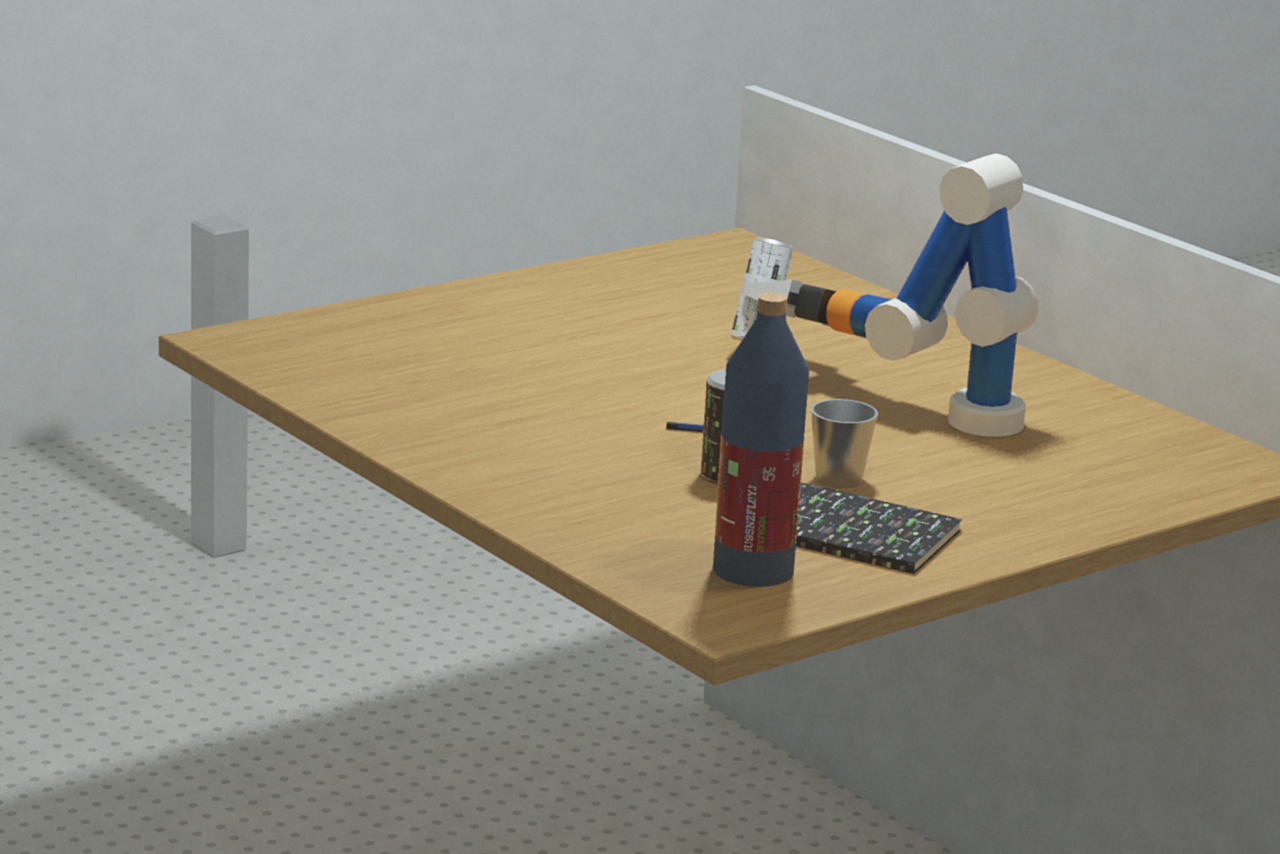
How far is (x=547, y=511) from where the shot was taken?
136.72 inches

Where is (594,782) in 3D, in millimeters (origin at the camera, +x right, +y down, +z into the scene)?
(-66, 518, 4525)

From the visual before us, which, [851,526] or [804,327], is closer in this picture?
[851,526]

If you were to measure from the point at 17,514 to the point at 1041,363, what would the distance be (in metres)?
2.075

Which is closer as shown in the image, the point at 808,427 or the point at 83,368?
the point at 808,427

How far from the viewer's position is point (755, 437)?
10.658 feet

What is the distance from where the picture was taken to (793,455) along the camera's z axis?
3269 millimetres

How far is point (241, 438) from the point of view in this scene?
5.161 m

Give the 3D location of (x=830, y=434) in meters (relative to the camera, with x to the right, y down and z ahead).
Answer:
(0.218, 0.009, 3.554)

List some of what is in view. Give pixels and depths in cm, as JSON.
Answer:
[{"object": "bottle", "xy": [761, 452], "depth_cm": 325.3}]

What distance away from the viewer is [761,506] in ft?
10.745

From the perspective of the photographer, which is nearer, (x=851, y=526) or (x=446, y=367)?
(x=851, y=526)

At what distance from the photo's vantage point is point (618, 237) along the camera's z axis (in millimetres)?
6184

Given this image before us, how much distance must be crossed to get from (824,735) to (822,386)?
2.752ft

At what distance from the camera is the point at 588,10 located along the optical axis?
5969 millimetres

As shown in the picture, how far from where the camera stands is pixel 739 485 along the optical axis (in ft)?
10.740

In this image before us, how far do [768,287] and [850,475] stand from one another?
15.96 inches

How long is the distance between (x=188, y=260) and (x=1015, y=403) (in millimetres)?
2323
